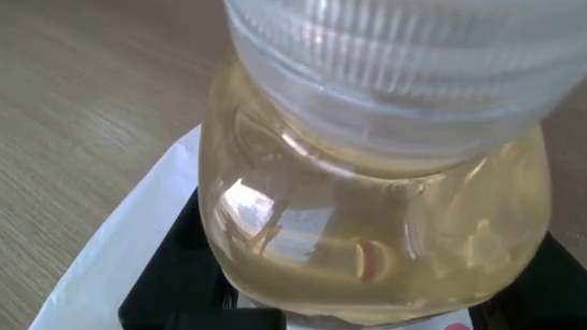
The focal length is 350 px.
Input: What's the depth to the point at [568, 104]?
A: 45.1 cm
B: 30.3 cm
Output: B
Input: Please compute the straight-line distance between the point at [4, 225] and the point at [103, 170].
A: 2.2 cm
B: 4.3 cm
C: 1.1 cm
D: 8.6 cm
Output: D
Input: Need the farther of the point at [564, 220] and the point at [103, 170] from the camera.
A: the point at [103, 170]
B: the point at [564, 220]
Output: A
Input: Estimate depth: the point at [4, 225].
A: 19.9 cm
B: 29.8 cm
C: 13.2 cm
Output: B
